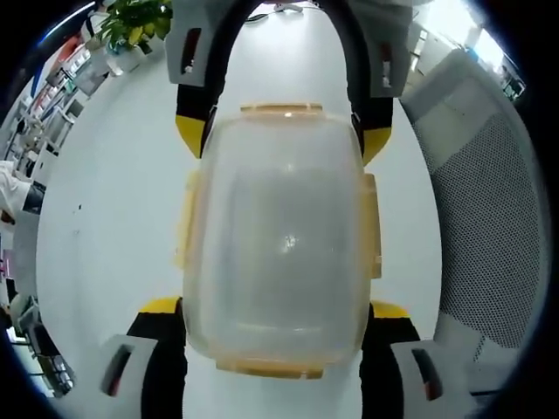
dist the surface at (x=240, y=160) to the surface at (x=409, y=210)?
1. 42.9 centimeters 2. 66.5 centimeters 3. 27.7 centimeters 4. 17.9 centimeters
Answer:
4
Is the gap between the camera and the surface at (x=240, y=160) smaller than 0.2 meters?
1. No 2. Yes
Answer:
2
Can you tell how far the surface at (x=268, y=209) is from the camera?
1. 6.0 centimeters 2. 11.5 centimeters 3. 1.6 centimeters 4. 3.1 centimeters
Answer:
2
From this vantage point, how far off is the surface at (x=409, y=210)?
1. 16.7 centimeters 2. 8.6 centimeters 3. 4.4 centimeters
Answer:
1
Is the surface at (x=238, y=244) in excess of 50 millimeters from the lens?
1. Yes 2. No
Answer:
1
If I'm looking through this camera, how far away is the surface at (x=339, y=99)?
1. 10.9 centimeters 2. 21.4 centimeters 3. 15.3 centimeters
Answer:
2
